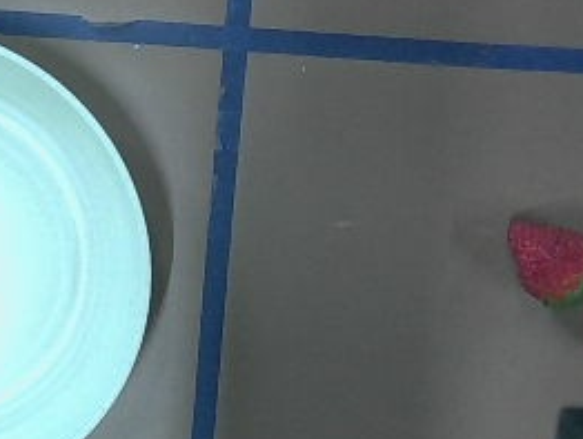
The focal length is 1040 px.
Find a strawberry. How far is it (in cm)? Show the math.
Pixel: (559, 268)
Opposite edges: (555, 226), (555, 304)
Size in pixels = 304 - 226 = 78 px
Physical size ≈ 3.1 cm
Depth = focal length * physical size / size in pixels = 1040 * 3.1 / 78 = 41.3 cm
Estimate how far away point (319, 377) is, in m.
0.444
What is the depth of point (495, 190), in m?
0.427
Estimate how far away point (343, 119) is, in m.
0.425
